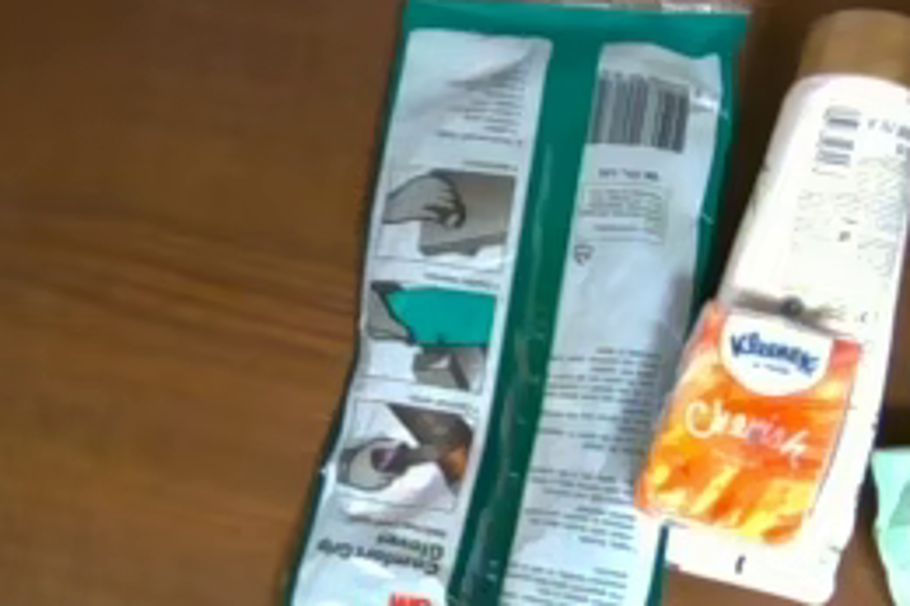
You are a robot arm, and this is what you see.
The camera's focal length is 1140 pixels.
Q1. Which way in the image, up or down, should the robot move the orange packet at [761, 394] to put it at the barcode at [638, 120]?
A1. Up

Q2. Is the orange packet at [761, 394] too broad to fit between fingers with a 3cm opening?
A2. Yes

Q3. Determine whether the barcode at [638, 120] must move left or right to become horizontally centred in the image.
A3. Left

